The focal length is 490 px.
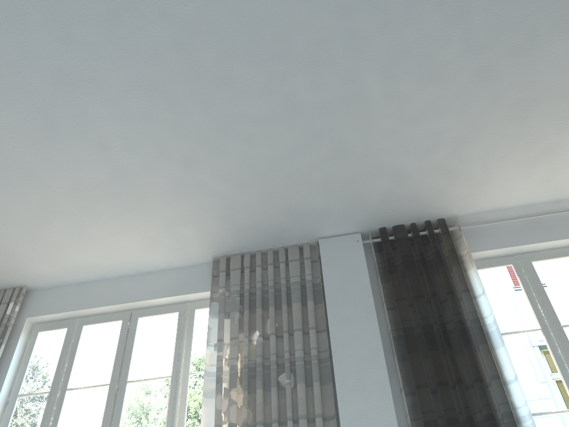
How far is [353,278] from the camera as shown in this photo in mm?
4037

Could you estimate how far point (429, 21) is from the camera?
9.64 feet

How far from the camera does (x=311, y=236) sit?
4.37 meters

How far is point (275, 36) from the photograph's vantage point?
9.73ft

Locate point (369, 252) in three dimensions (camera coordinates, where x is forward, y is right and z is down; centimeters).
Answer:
(433, 75, 29)

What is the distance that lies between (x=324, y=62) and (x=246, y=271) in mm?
1990

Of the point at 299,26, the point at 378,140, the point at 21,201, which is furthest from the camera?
the point at 21,201

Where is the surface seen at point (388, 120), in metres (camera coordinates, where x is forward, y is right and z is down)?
(3.46, 0.73, -0.70)

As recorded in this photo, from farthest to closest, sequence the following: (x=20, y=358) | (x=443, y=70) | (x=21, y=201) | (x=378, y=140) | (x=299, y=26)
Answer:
(x=20, y=358)
(x=21, y=201)
(x=378, y=140)
(x=443, y=70)
(x=299, y=26)

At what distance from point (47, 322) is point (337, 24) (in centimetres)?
374

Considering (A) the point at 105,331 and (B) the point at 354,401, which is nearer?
(B) the point at 354,401

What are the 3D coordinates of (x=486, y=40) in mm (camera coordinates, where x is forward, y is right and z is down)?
(3042, 1247, -1107)

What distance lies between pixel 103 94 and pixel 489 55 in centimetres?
249

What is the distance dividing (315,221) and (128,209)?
5.09 ft

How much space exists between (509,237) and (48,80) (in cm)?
369

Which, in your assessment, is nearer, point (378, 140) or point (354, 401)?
point (354, 401)

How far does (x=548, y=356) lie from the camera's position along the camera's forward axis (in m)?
3.56

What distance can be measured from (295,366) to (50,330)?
7.89ft

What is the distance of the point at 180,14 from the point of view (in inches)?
112

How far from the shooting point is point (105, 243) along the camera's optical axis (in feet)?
14.2

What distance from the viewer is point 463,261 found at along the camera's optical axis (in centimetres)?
408

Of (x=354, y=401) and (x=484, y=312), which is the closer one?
(x=354, y=401)

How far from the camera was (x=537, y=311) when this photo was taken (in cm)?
379
